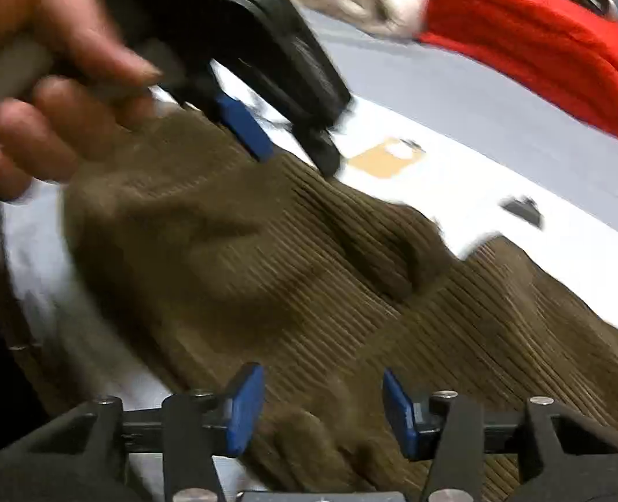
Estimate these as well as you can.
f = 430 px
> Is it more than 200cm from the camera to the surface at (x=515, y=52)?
No
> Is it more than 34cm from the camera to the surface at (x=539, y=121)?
Yes
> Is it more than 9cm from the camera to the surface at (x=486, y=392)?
Yes
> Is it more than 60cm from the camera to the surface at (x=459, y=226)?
No
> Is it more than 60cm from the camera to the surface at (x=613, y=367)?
No
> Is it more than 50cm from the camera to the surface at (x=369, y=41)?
Yes
